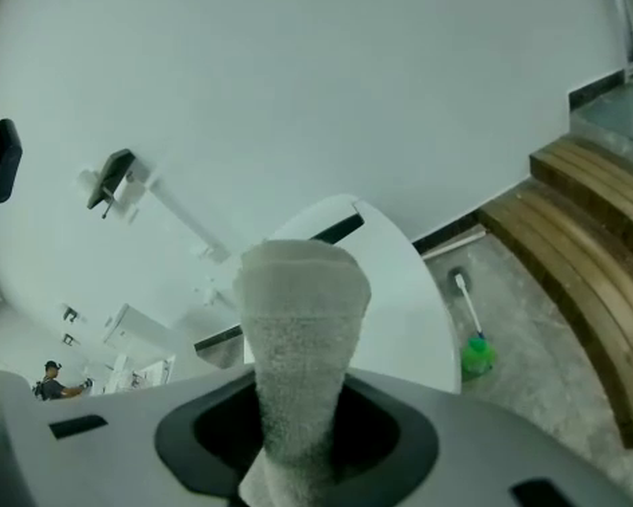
The spot at pixel (180, 181) sits 61.1 cm from the camera.
The spot at pixel (185, 346) is farther from the camera than the spot at pixel (302, 82) by 35.9 cm.
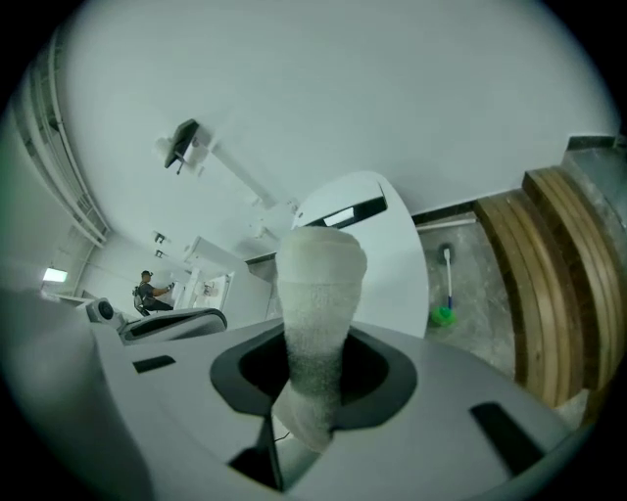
The spot at pixel (405, 258) sits 28.5 cm from the camera.
The spot at pixel (444, 180) is farther from the camera than the rolled whitish cloth @ (318, 303) by 43.5 cm.
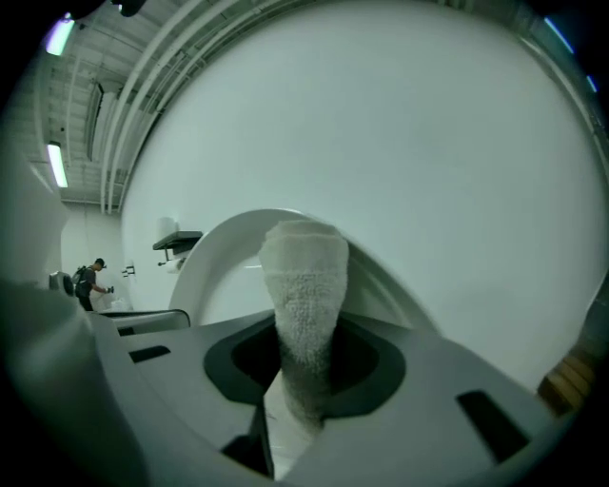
The lid @ (228, 250) sits 18.2 cm from the camera.
The spot at pixel (205, 174) is farther from the camera than the spot at pixel (187, 303) by 24.0 cm.
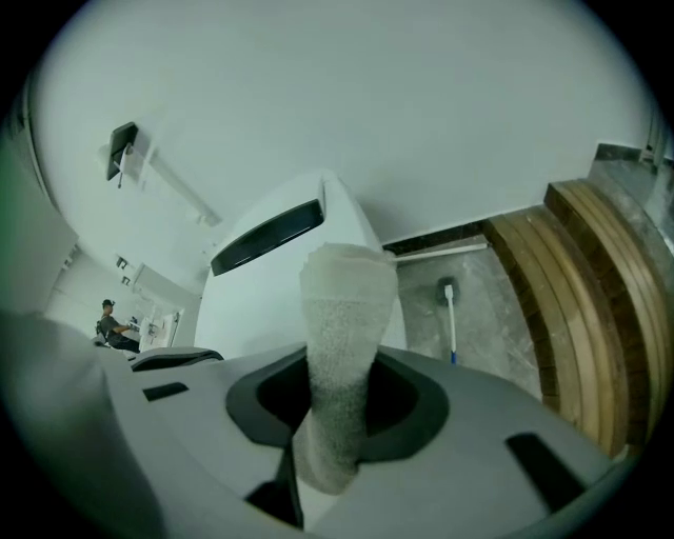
The cloth @ (343, 326) sits 7.4 cm from the camera.
The spot at pixel (209, 314) is farther from the camera than the spot at pixel (359, 380) by 18.0 cm.
